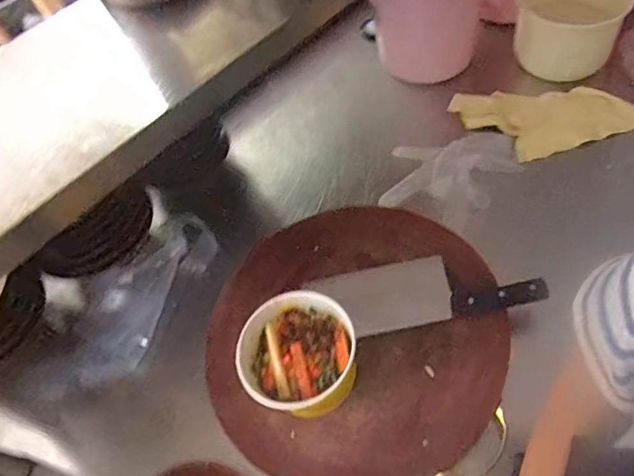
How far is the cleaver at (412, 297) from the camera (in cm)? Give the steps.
Edges: (305, 286), (548, 295)
True size: about 32.3 cm
Apparent size = sqrt((548 - 305)^2 + (295 - 286)^2) = 243 px
Focal length: about 500 px
Distance = focal length * true size / apparent size = 500 * 32.3 / 243 = 66.5 cm
